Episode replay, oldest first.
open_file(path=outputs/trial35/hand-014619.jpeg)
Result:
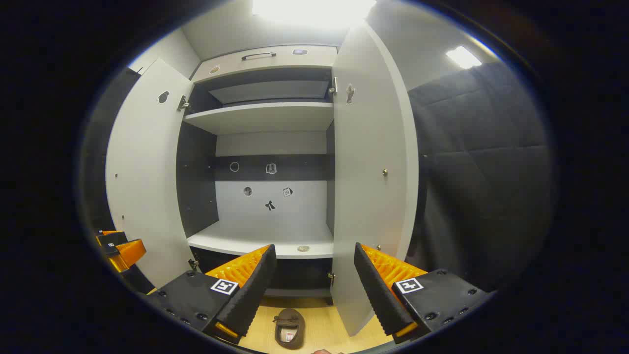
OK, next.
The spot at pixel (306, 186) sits 652 mm from the camera.
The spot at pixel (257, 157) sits 627 mm from the camera.
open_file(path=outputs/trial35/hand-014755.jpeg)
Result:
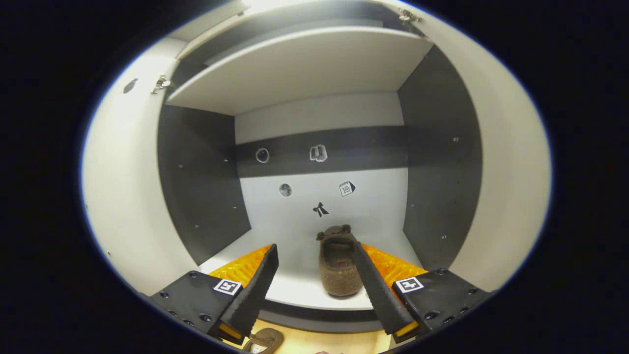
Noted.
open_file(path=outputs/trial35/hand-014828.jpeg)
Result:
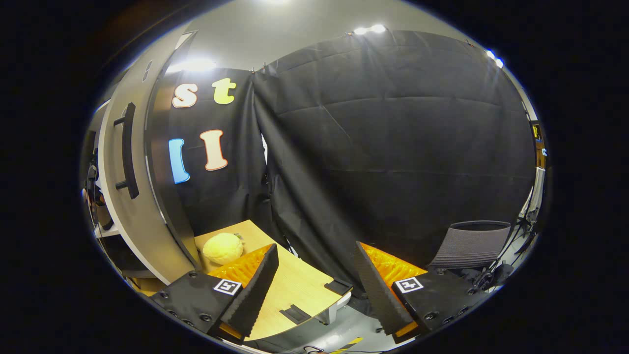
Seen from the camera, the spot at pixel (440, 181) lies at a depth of 440 mm.
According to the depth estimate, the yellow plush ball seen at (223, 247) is 458 mm from the camera.
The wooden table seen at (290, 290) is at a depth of 368 mm.
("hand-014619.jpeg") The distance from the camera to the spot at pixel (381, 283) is 73 mm.
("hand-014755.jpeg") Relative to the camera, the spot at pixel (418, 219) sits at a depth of 278 mm.
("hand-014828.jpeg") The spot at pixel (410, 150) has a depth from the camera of 488 mm.
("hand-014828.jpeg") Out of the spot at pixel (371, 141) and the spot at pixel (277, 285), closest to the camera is the spot at pixel (277, 285).
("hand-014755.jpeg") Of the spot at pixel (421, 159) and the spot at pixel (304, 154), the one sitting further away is the spot at pixel (304, 154).
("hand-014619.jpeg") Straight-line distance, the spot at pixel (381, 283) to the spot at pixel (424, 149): 972 mm.
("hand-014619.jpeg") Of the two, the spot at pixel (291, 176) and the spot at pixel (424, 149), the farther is the spot at pixel (424, 149).
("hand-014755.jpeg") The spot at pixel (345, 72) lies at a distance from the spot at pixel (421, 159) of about 247 mm.
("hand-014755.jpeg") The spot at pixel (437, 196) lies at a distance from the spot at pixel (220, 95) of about 476 mm.
